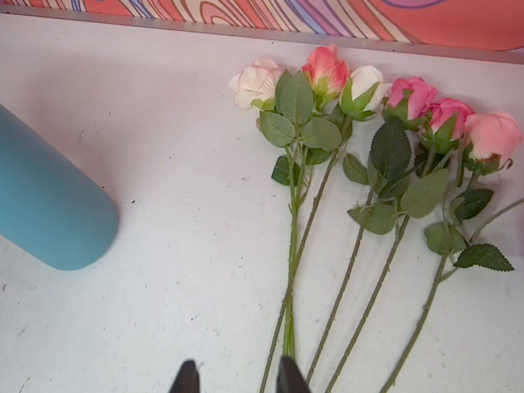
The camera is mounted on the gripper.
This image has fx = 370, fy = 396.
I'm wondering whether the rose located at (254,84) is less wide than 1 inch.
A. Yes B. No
B. No
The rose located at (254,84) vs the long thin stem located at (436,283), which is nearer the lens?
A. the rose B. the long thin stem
B. the long thin stem
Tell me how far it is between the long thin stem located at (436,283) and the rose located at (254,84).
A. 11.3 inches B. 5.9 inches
A. 11.3 inches
